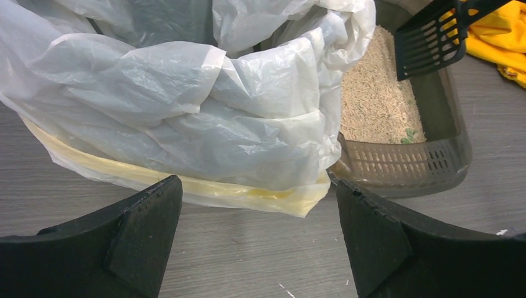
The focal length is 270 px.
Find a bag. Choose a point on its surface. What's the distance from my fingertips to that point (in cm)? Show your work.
Where the fingertips would meet: pixel (258, 183), depth ≈ 14.9 cm
Bag: pixel (145, 105), depth ≈ 12.6 cm
Ahead = object depth − fingertip depth = 12.6 − 14.9 = -2.3 cm
Right of the fingertips ≈ -5.3 cm
Down from the fingertips ≈ -3.9 cm
Total distance = √(ahead² + right² + down²) = √((-2.3)² + (-5.3)² + (-3.9)²) = 7.0 cm
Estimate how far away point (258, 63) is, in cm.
13.1
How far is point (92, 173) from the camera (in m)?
0.172
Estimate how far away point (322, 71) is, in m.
0.170
